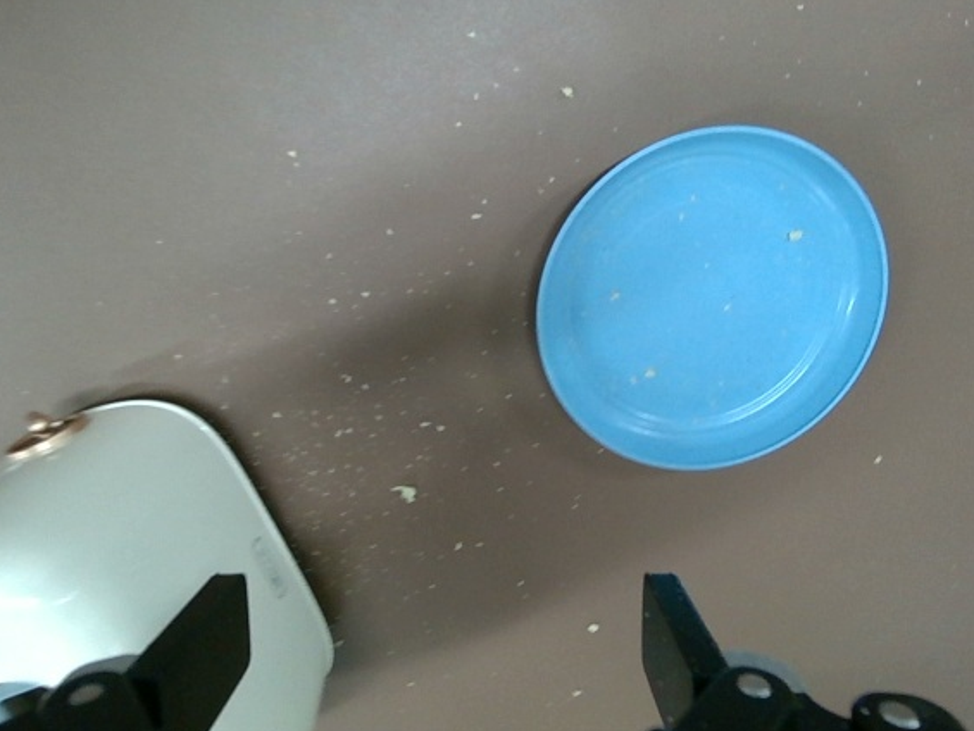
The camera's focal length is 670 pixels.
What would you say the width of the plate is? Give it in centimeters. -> 19.8cm.
